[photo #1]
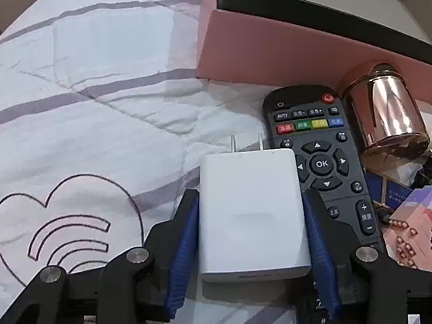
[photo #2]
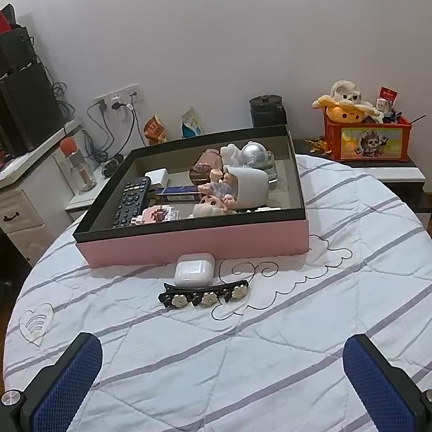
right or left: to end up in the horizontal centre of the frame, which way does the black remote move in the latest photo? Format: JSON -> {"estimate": "right"}
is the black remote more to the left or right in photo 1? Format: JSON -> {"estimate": "right"}
